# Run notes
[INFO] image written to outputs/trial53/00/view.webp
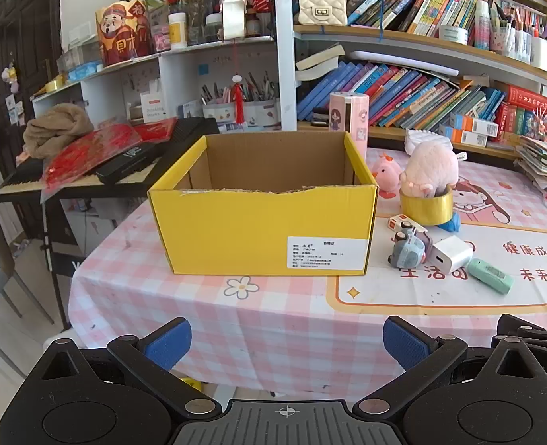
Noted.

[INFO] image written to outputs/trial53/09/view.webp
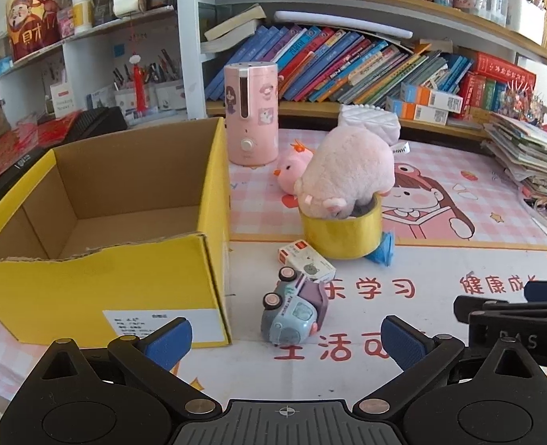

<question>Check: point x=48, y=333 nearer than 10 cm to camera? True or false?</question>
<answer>false</answer>
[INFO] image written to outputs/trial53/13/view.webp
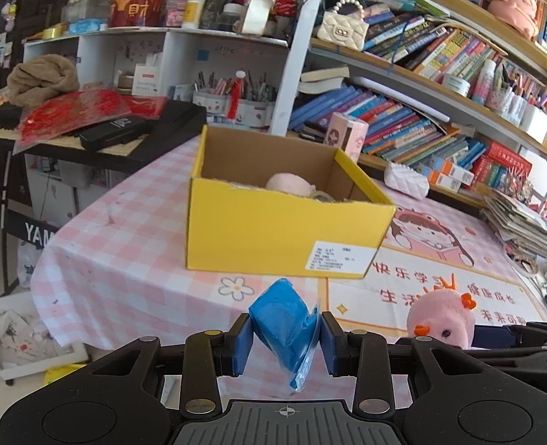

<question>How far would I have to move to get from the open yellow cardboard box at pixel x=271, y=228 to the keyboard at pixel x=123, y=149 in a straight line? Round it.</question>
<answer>Estimated: 46 cm.</answer>
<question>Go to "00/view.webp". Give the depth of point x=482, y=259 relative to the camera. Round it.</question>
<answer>Its depth is about 34 cm.</answer>
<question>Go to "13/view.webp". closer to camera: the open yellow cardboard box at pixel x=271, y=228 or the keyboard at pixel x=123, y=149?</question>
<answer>That would be the open yellow cardboard box.</answer>
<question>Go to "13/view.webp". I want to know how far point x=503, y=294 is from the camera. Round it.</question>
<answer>I'd say 44 cm.</answer>
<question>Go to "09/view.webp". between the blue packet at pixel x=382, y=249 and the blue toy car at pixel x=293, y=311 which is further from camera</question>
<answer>It would be the blue packet.</answer>
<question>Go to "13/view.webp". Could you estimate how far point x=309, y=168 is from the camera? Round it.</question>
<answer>It's about 51 cm away.</answer>
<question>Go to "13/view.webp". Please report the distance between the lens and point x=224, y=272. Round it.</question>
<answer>It's roughly 34 cm from the lens.</answer>
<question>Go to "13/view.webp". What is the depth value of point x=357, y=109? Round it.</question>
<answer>Roughly 80 cm from the viewpoint.</answer>
